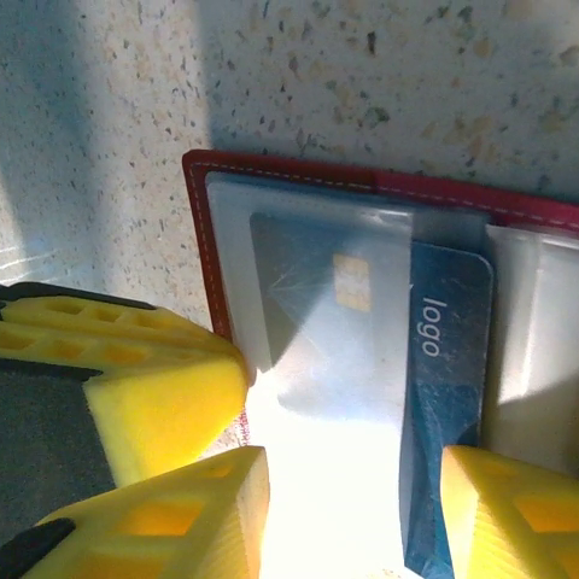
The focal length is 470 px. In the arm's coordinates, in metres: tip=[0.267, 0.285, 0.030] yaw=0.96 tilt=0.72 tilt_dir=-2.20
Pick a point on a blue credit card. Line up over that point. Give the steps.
Blue credit card: pixel (449, 350)
Where the gripper would land: (400, 429)
Gap right in the picture ≈ 0.010 m
Gap up in the picture ≈ 0.025 m
Picture right, in the arm's axes = (cos(yaw), sin(yaw)) = (cos(0.96), sin(0.96)) = (0.574, 0.819)
Picture up, in the arm's axes = (-sin(yaw), cos(yaw)) = (-0.819, 0.574)
Move = gap right × picture right + gap up × picture up = 0.010 × (0.574, 0.819) + 0.025 × (-0.819, 0.574) = (-0.015, 0.023) m
Target = tip + move = (0.267, 0.285) + (-0.015, 0.023) = (0.252, 0.308) m
Length of the move = √((-0.015)² + 0.023²) = 0.027 m
Lined up before moving (within 0.02 m)? 0.027 ≥ 0.02, so no
